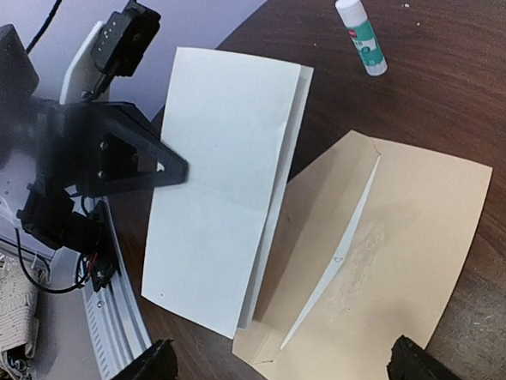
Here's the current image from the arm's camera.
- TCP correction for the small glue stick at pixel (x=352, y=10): 2 inches to the right / 6 inches up.
